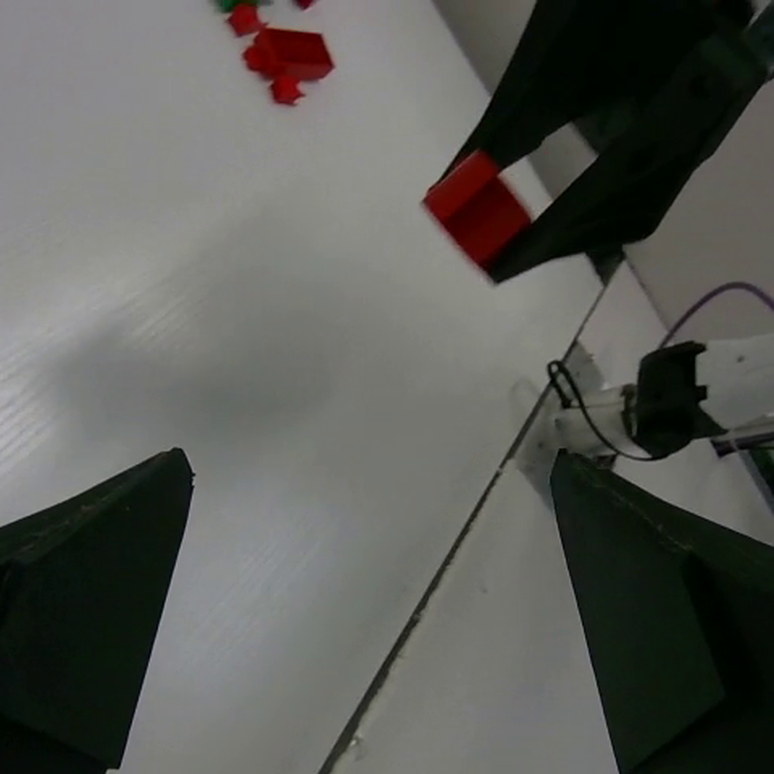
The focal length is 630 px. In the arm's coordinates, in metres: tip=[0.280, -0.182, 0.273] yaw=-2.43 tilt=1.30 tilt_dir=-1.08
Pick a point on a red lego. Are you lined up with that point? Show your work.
Red lego: pixel (471, 202)
Going straight down, the gripper lands at: (81, 557)
Error right in the image ≈ 0.072 m
Error up in the image ≈ 0.124 m
Image right, in the arm's axes = (cos(yaw), sin(yaw)) = (cos(-2.43), sin(-2.43)) = (-0.757, -0.653)
Image up, in the arm's axes = (-sin(yaw), cos(yaw)) = (0.653, -0.757)
Move = error right × image right + error up × image up = 0.072 × (-0.757, -0.653) + 0.124 × (0.653, -0.757) = (0.026, -0.141) m
Goal = tip + move = (0.280, -0.182) + (0.026, -0.141) = (0.306, -0.323) m
Length of the move = √(0.026² + (-0.141)²) = 0.143 m
Lined up (within 0.02 m)? 0.143 ≥ 0.02, so no
